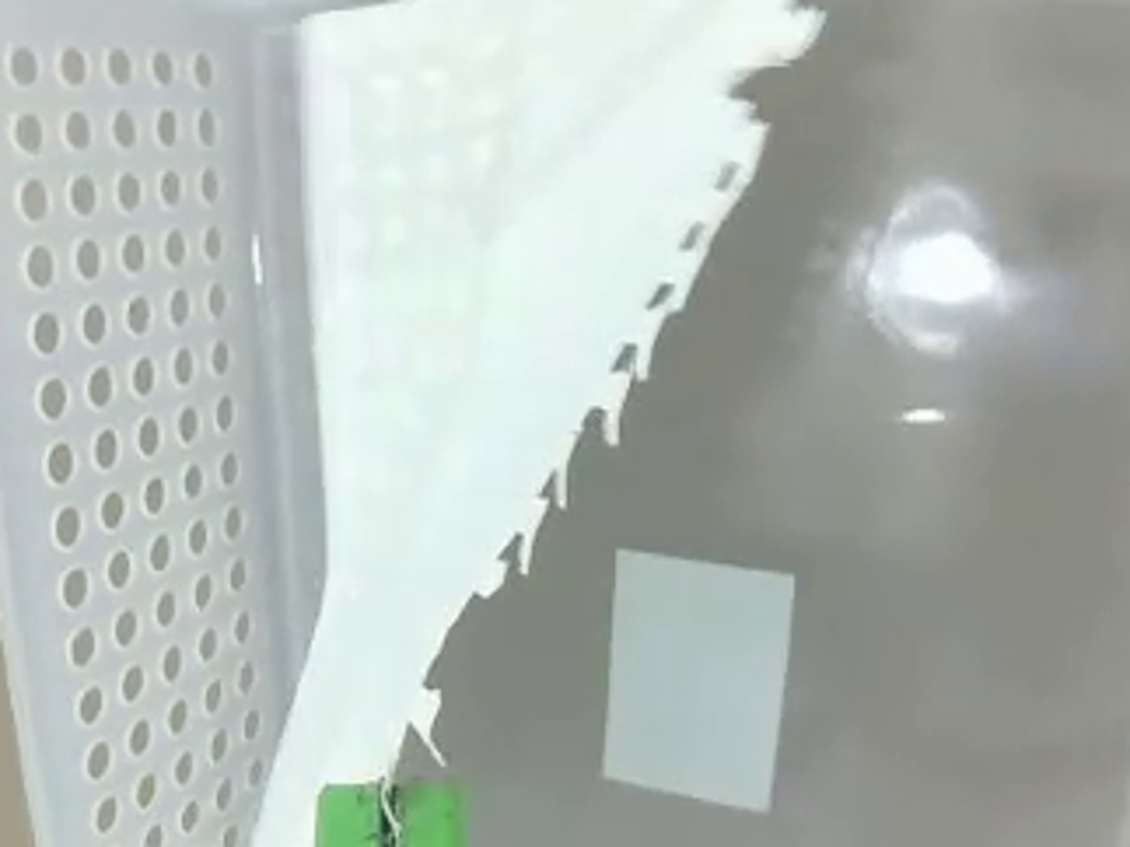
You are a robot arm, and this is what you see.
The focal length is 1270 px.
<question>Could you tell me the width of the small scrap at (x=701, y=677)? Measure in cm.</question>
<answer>3.5 cm, roughly.</answer>
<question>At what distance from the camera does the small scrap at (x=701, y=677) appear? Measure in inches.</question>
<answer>Estimated at 9.6 in.</answer>
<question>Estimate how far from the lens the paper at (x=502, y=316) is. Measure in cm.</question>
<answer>Roughly 24.2 cm from the viewpoint.</answer>
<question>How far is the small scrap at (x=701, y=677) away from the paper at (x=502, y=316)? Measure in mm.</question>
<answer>Roughly 80 mm.</answer>
